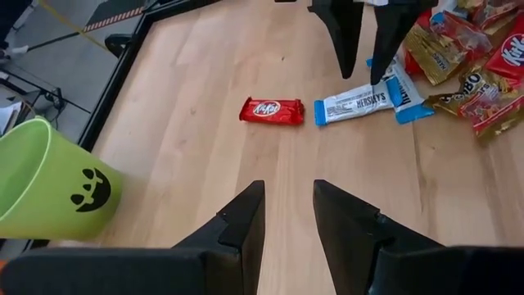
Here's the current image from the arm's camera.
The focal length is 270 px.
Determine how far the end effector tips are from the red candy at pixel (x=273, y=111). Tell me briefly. approx 22cm
